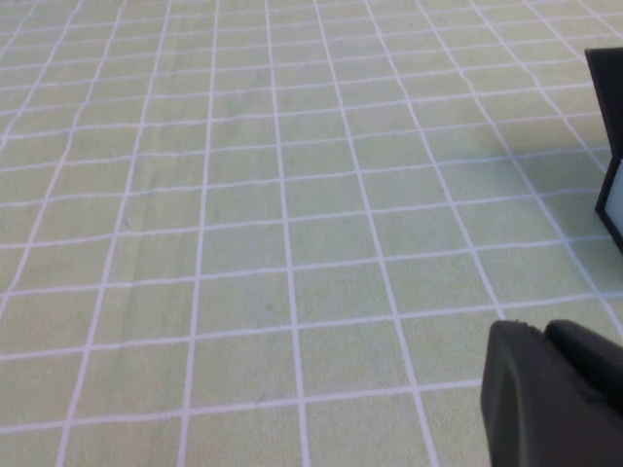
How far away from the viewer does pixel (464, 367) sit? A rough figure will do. ~10in.
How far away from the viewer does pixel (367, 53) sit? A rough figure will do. ~19in.
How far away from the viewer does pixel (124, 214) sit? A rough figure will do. ~14in.
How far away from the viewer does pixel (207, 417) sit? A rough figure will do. ~10in.
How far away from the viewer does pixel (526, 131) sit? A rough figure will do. ~15in.
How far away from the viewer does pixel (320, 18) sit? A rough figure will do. ~21in.
